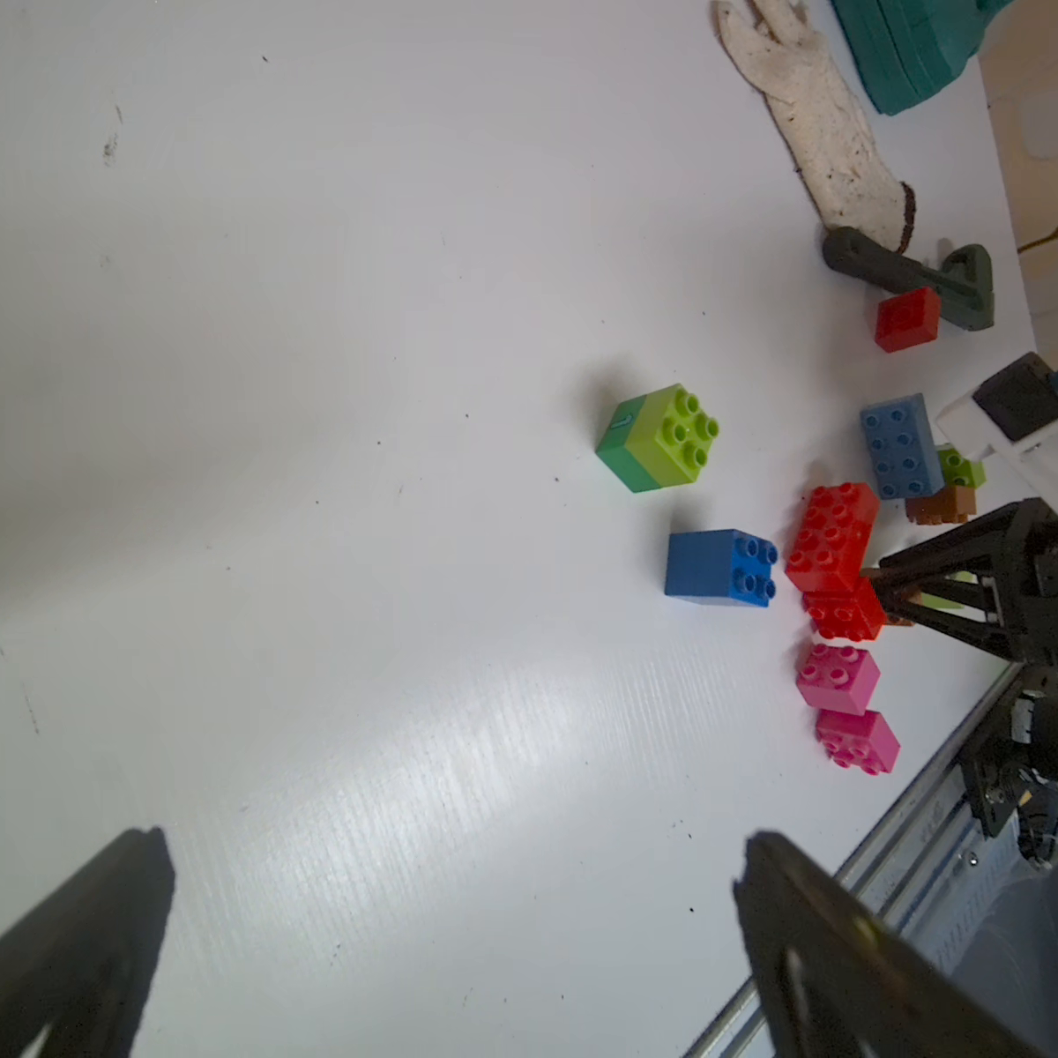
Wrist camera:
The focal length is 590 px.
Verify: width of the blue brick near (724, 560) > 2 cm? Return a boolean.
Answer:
true
